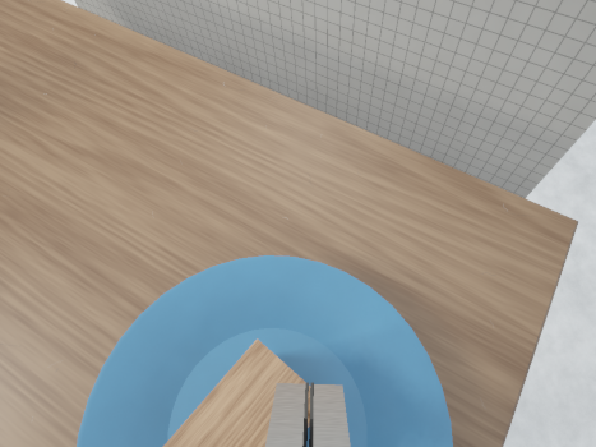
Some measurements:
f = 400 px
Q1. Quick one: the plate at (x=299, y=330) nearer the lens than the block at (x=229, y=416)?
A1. Nope.

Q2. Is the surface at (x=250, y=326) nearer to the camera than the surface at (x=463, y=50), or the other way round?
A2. The surface at (x=250, y=326).

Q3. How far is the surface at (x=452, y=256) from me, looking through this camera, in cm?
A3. 28cm.

